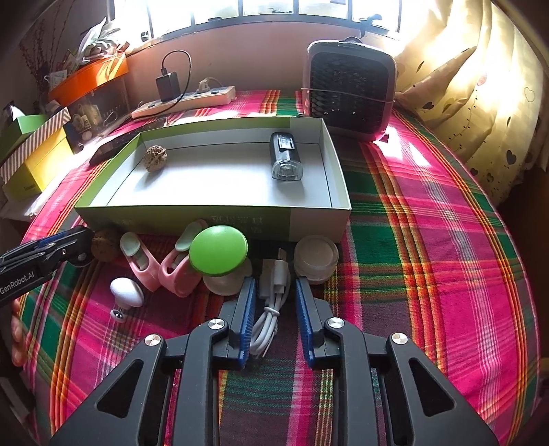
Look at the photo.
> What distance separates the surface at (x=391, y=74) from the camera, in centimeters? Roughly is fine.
16 cm
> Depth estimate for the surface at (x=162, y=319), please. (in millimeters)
113 mm
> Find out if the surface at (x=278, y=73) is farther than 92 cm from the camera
nope
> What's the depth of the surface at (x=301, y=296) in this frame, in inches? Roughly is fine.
4 in
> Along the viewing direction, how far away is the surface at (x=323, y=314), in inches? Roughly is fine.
3 in
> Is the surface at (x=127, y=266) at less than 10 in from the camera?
yep
